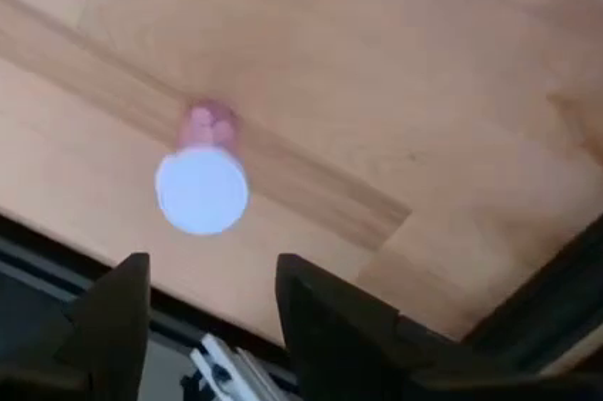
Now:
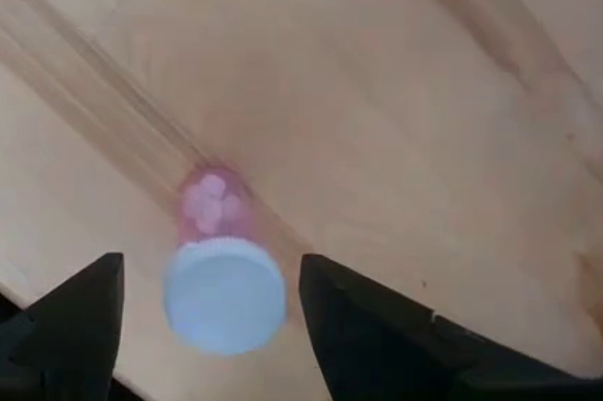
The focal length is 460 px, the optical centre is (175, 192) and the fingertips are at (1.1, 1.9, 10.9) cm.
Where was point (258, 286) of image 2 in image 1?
[222, 176]
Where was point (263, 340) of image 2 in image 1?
[237, 219]
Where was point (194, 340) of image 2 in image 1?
[189, 226]
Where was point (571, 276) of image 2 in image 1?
[551, 117]
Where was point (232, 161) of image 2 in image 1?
[216, 96]
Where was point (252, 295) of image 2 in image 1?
[219, 183]
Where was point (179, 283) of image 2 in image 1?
[165, 186]
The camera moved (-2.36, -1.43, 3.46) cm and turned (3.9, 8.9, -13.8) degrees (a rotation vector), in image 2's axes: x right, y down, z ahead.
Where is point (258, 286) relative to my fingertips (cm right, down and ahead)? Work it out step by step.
In image 1: (222, 176)
Lens distortion: small
With the camera's turn undone = (222, 176) rotated by (-3.9, -8.9, 13.8) degrees = (150, 210)
Disparity in x = 150 - 258 = -108 px
Pixels from centre = 150 - 175 = -25 px
Depth = (focal length * move right - pixels from centre * move ahead) / disparity = (460 * (-2.36) - (-25) * 3.46) / (-108) = (-1085.6 - (-86.5)) / (-108) = -999.1 / (-108) = 9.3 cm
Right of the camera = (x - centre x) * depth / focal length = (258 - 175) * 9.3 / 460 = 1.7 cm
Down from the camera = (y - centre y) * depth / focal length = (286 - 192) * 9.3 / 460 = 1.9 cm
From the fingertips = (right, down, depth) - fingertips = (1.7, 1.9, 9.3) - (1.1, 1.9, 10.9) = (0.6, 0.0, -1.6) cm
Would closing now pinch that exact spot? yes
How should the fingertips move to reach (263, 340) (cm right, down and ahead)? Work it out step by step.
In image 1: (237, 219)
Lens distortion: small
With the camera's turn undone = (237, 219) rotated by (-3.9, -8.9, 13.8) degrees = (154, 256)
Disparity in x = 154 - 263 = -109 px
Pixels from centre = 154 - 175 = -21 px
Depth = (focal length * move right - pixels from centre * move ahead) / disparity = (460 * (-2.36) - (-21) * 3.46) / (-109) = (-1085.6 - (-72.66)) / (-109) = -1012.94 / (-109) = 9.3 cm
Right of the camera = (x - centre x) * depth / focal length = (263 - 175) * 9.3 / 460 = 1.8 cm
Down from the camera = (y - centre y) * depth / focal length = (340 - 192) * 9.3 / 460 = 3.0 cm
From the fingertips = (right, down, depth) - fingertips = (1.8, 3.0, 9.3) - (1.1, 1.9, 10.9) = (0.7, 1.1, -1.6) cm
Would closing now pinch that exact spot? yes
